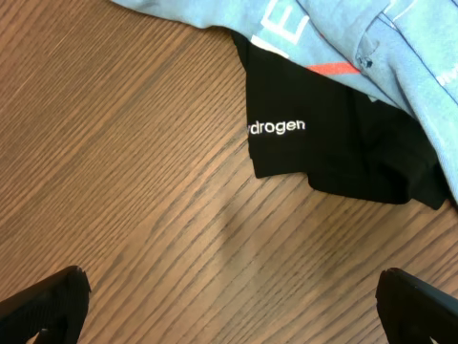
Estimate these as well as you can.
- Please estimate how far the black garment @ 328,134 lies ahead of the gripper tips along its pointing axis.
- 13.5 centimeters
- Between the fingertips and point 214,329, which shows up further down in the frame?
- point 214,329
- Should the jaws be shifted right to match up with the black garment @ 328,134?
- yes
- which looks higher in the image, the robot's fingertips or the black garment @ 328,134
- the black garment @ 328,134
